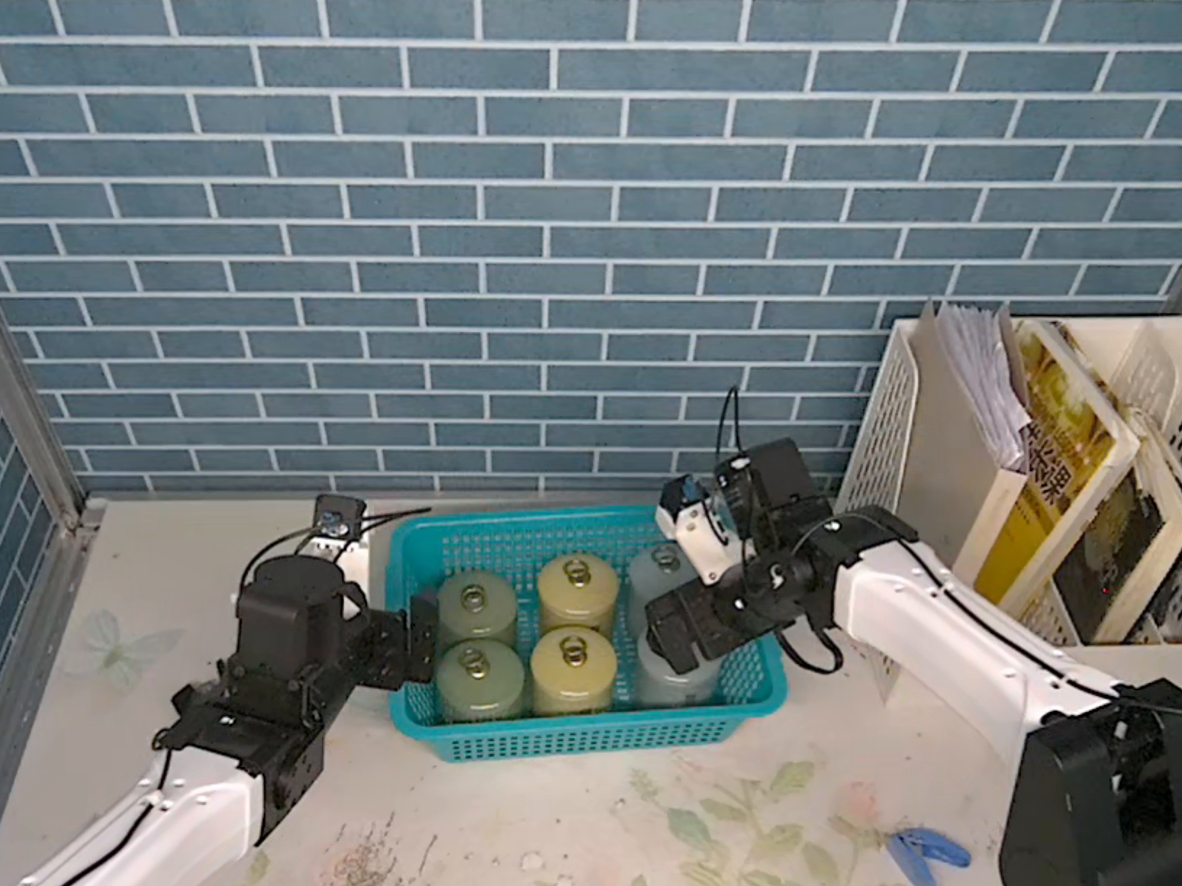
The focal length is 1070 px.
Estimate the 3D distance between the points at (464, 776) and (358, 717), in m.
0.129
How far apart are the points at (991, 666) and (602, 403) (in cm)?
65.3
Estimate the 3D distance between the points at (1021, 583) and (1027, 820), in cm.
54.4
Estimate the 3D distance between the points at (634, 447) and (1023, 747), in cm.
74.0
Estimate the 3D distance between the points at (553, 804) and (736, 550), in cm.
32.0
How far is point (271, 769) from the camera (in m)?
0.622
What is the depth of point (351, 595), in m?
0.687
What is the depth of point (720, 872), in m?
0.946
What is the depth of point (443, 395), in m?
1.161
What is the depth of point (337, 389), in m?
1.162
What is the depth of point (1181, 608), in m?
1.098
